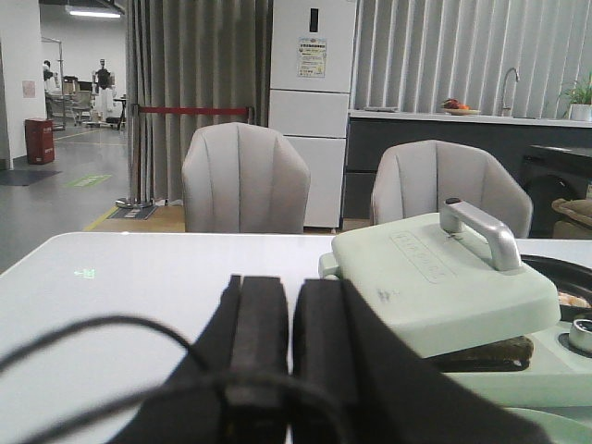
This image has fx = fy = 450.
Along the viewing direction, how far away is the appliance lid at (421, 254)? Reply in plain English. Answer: In camera coordinates, the appliance lid at (421, 254) has a depth of 488 millimeters.
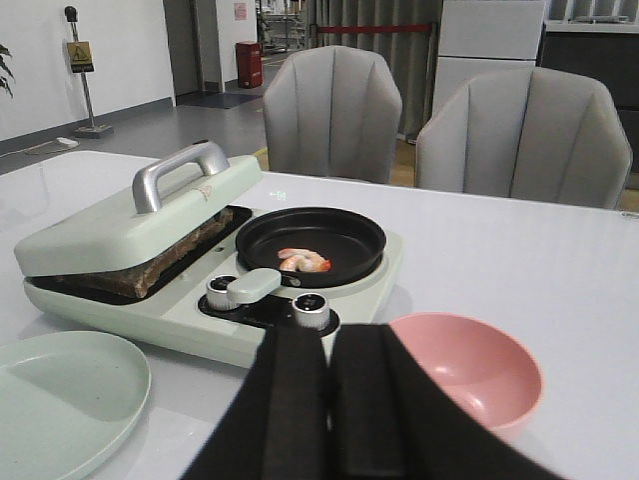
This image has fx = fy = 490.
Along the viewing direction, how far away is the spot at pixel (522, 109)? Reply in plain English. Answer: In camera coordinates, the spot at pixel (522, 109) has a depth of 1241 millimeters.
